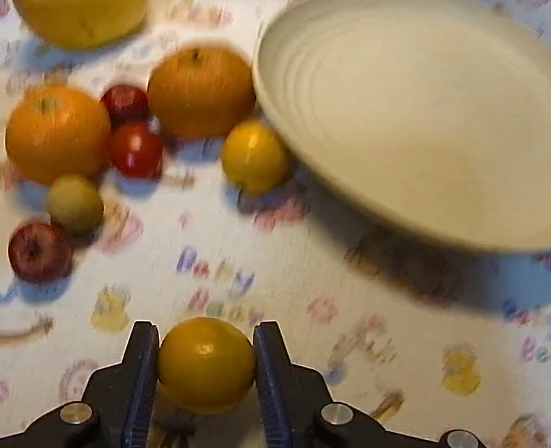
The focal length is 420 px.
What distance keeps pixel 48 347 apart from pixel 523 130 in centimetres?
25.0

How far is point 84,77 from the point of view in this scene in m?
0.226

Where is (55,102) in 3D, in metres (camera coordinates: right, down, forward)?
(-0.092, -0.053, 0.156)

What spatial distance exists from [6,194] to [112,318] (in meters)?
0.094

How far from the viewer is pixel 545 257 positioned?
0.530 ft

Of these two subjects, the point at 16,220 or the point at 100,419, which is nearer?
the point at 100,419

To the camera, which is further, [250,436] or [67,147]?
[67,147]

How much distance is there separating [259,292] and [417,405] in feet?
0.234

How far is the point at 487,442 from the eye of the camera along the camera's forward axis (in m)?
0.122

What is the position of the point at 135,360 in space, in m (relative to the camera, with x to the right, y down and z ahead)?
(-0.032, 0.032, 0.091)

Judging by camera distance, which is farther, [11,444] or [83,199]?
[83,199]

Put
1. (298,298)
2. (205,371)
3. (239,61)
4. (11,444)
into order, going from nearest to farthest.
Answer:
(11,444) < (205,371) < (298,298) < (239,61)

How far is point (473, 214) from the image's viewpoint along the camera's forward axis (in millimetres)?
168

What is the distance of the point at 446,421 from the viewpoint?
0.127 meters

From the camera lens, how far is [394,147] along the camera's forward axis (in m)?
0.187

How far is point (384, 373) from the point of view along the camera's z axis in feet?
0.450

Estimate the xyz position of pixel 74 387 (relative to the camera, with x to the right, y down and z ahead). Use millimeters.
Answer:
(-71, 60, 130)

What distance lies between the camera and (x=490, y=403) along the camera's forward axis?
5.10 inches

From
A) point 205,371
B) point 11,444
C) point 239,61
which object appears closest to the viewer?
point 11,444

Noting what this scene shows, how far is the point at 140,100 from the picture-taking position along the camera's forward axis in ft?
0.622

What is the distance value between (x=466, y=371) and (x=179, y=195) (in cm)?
13.7

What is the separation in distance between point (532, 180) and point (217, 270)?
0.156 meters

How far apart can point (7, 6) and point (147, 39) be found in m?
0.158
